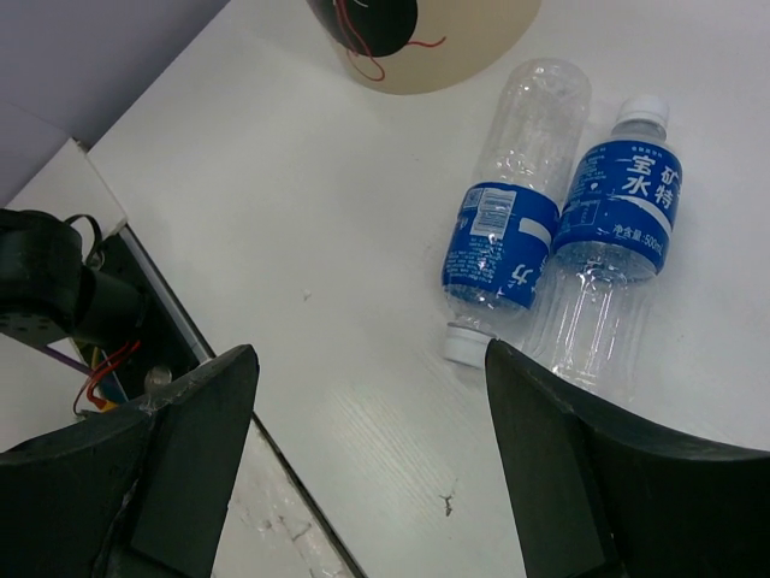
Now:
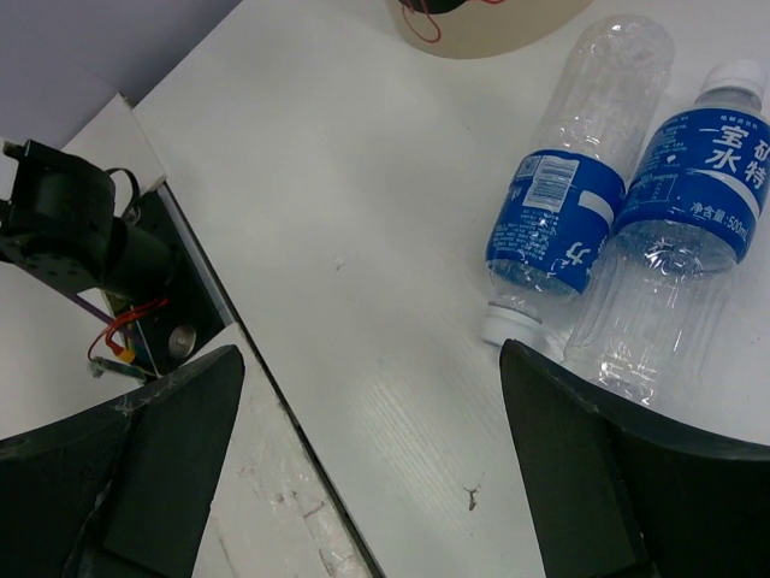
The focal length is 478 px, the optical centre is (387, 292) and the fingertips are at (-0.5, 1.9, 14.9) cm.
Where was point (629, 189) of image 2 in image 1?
[562, 213]
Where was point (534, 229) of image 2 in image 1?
[482, 256]
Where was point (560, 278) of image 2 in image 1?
[508, 297]
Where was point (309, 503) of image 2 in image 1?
[296, 526]
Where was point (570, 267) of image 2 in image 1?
[517, 287]
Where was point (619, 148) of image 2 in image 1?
[550, 178]
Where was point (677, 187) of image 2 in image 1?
[601, 211]
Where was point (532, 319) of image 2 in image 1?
[487, 336]
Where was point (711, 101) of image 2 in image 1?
[624, 133]
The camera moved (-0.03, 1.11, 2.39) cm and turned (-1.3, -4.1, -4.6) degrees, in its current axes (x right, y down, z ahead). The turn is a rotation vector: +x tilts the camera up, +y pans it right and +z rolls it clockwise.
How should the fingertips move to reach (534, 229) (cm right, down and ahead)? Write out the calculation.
Match in image 1: (482, 256)
Lens distortion: small
Without the rotation = (482, 256) rotated by (1.3, 4.1, 4.6) degrees = (521, 254)
Parallax in y = 254 − 229 = 25 px
Pixels from centre = 254 − 292 = -38 px
Depth = (focal length × move down − pixels from centre × move ahead) ÷ parallax = (478 × 1.11 − (-38) × 2.39) ÷ 25 = (530.58 − (-90.82)) ÷ 25 = 621.4 ÷ 25 = 24.9 cm
Right of the camera = (x − centre x) × depth ÷ focal length = (534 − 387) × 24.9 ÷ 478 = 7.7 cm
Down from the camera = (y − centre y) × depth ÷ focal length = (229 − 292) × 24.9 ÷ 478 = -3.3 cm
From the fingertips = (right, down, depth) − fingertips = (7.7, -3.3, 24.9) − (-0.5, 1.9, 14.9) = (8.2, -5.2, 10.0) cm
Is that point where the fingertips would close? no
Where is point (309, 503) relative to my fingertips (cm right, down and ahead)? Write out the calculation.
Match in image 1: (296, 526)
Lens distortion: small
Without the rotation = (296, 526) rotated by (1.3, 4.1, 4.6) degrees = (314, 503)
Parallax in x = 314 − 309 = 5 px, too small to triangulate
Estimated depth ≈ 32.0 cm
Right of the camera ≈ -5.2 cm
Down from the camera ≈ 14.3 cm
From the fingertips = (right, down, depth) − fingertips = (-5.2, 14.3, 32.0) − (-0.5, 1.9, 14.9) = (-4.7, 12.4, 17.1) cm
Is that point where the fingertips would close? no
